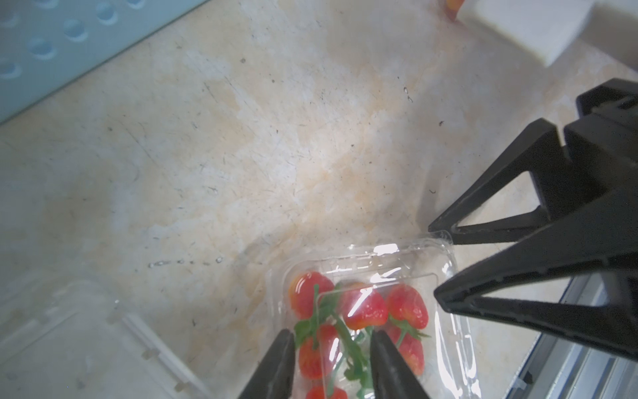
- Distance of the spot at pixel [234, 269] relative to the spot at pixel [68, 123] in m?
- The distance is about 0.10 m.
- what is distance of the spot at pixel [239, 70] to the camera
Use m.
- That's 0.13 m.
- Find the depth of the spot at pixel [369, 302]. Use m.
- 0.12 m, roughly.
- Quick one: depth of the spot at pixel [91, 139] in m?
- Maybe 0.11 m.
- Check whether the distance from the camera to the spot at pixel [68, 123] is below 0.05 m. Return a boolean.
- false
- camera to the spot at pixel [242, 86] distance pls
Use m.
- 0.13 m from the camera.
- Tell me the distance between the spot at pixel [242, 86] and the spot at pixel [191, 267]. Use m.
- Estimated: 0.10 m.
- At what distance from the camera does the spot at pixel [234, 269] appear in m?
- That's 0.12 m.
